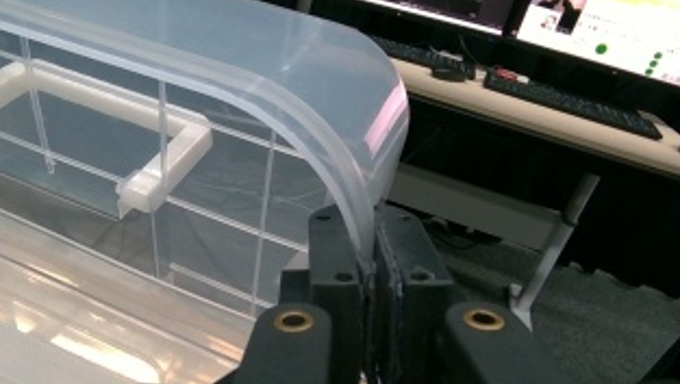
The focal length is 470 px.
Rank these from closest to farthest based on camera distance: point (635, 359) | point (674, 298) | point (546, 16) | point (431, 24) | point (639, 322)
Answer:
point (546, 16) < point (431, 24) < point (635, 359) < point (639, 322) < point (674, 298)

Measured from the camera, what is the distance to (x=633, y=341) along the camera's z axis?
166.8 centimetres

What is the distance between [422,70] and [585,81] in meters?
0.54

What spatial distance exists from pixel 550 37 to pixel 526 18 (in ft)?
0.28

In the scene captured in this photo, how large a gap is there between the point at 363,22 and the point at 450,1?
26.9 cm

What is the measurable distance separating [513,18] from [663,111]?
629 millimetres

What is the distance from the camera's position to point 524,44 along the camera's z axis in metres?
1.36

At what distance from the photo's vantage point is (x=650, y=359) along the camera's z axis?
1.60 m

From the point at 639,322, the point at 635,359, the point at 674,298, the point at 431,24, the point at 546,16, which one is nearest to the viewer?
the point at 546,16

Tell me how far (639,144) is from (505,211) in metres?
0.53

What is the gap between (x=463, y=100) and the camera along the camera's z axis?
1.07 metres

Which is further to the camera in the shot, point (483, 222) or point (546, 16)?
point (483, 222)

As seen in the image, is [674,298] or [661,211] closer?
[661,211]

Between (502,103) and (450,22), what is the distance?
0.38 meters

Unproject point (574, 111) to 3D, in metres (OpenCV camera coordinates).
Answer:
(0.568, -0.194, 1.174)

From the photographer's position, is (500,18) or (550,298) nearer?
(500,18)

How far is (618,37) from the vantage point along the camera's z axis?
128.6 cm

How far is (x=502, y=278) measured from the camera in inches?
71.56

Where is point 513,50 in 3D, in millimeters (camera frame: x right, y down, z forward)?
(513, -418, 1437)

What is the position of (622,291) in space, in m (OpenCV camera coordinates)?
(1.151, 0.409, 1.949)

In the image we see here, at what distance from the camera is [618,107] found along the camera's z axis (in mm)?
1347

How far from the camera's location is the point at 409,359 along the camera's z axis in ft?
0.26

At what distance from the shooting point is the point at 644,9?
1246 mm
